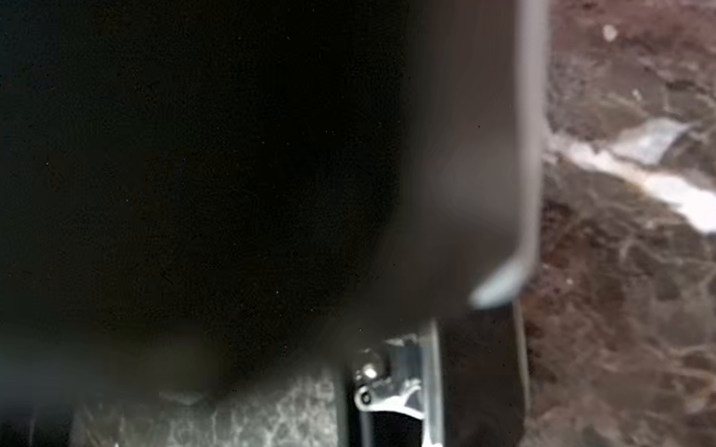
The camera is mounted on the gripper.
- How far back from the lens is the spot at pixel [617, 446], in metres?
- 0.109 m.
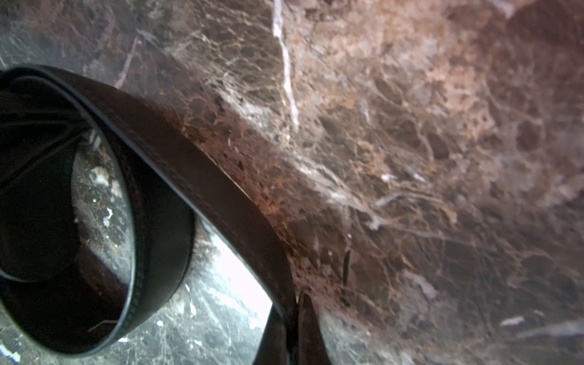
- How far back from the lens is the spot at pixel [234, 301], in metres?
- 0.114 m.
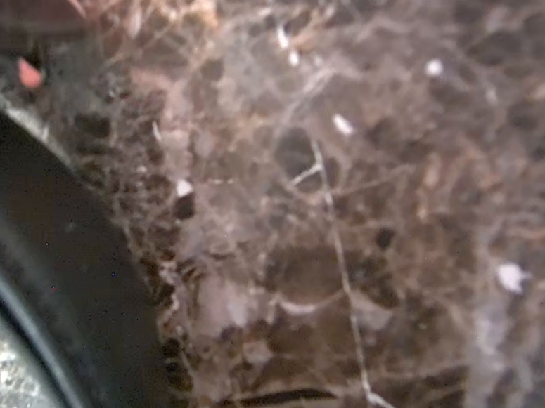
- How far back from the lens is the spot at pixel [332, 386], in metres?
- 0.088 m.
